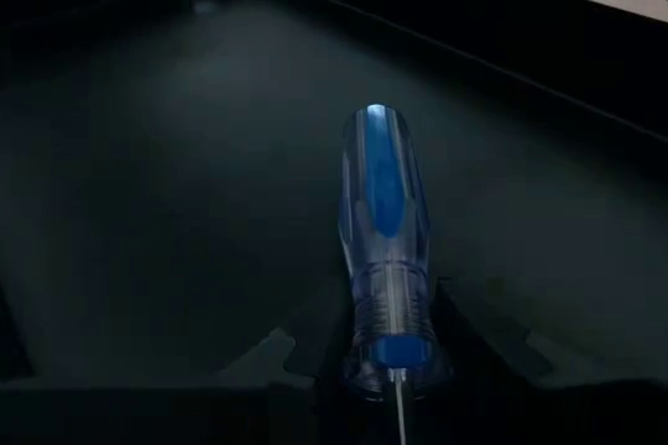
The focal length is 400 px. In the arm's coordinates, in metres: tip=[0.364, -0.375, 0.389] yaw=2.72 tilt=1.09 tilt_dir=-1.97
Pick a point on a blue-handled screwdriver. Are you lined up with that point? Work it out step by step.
Blue-handled screwdriver: at (382, 235)
Where the gripper would land if lowered vertically: (389, 291)
Error right in the image ≈ -0.002 m
Error up in the image ≈ 0.004 m
Image right, in the arm's axes = (cos(yaw), sin(yaw)) = (cos(2.72), sin(2.72)) = (-0.912, 0.409)
Image up, in the arm's axes = (-sin(yaw), cos(yaw)) = (-0.409, -0.912)
Move = error right × image right + error up × image up = -0.002 × (-0.912, 0.409) + 0.004 × (-0.409, -0.912) = (0.000, -0.004) m
New position = tip + move = (0.364, -0.375) + (0.000, -0.004) = (0.364, -0.379) m
Length of the move = √(0.000² + (-0.004)²) = 0.004 m
Lined up (within 0.02 m)? 0.004 < 0.02, so yes
